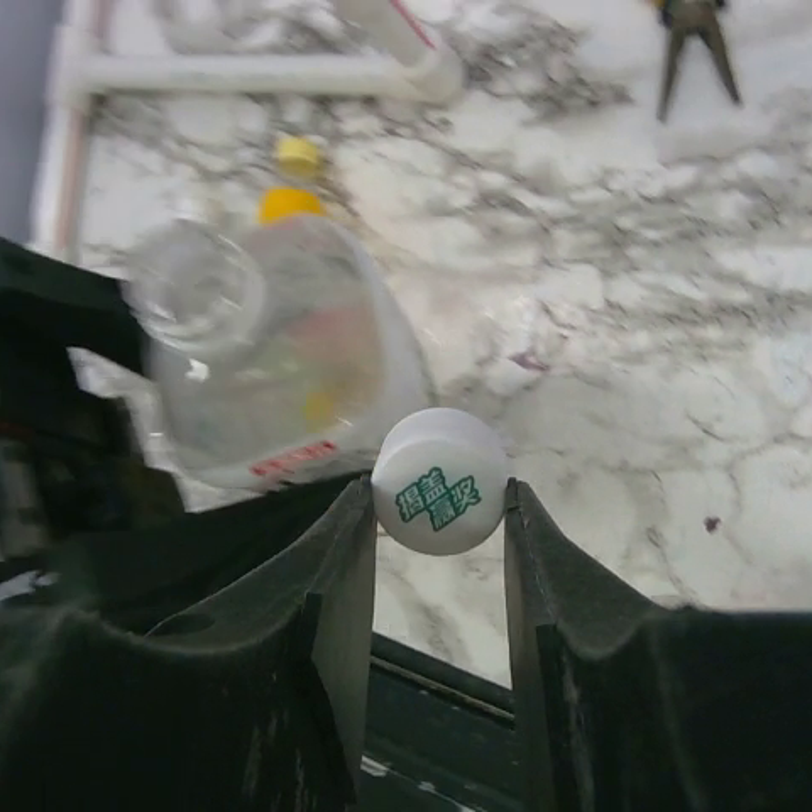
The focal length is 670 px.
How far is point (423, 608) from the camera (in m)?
0.45
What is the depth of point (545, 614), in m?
0.08
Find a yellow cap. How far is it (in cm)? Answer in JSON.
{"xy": [296, 156], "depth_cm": 46.5}
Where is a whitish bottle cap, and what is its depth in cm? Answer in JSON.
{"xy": [440, 474], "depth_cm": 14.1}
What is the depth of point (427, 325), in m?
0.46
